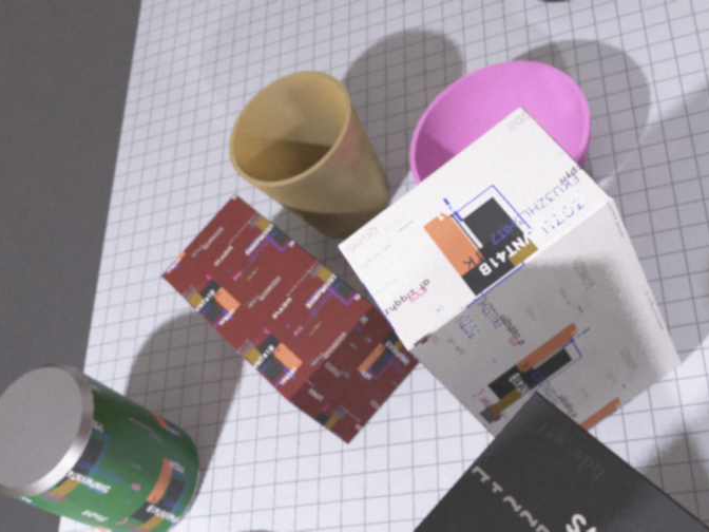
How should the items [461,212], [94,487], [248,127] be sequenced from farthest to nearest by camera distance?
[248,127]
[94,487]
[461,212]

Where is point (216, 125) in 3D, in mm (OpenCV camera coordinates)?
(-102, -104, 719)

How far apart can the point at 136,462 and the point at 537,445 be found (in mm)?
309

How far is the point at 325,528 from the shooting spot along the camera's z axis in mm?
534

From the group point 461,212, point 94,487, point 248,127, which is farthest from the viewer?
point 248,127

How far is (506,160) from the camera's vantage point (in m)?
0.387

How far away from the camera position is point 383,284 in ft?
1.264

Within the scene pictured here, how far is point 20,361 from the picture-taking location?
1560mm

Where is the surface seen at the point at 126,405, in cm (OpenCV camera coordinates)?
(-12.7, 7.7, 53.7)

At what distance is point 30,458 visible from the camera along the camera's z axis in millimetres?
500

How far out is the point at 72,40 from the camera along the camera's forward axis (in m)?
1.905

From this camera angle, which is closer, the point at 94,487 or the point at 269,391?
the point at 94,487

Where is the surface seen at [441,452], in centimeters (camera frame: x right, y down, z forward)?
(4.7, 10.0, 52.6)

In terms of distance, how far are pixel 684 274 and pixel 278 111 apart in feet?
0.840

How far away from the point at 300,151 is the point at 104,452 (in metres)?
0.227

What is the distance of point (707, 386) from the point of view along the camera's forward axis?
483mm

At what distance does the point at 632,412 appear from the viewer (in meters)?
0.492

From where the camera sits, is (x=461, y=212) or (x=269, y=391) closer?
(x=461, y=212)

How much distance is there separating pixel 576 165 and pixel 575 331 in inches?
3.20

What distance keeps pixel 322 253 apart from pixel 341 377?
0.129m

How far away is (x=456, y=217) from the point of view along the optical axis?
38.5cm

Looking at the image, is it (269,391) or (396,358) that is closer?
(396,358)

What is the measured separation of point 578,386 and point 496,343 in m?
0.082
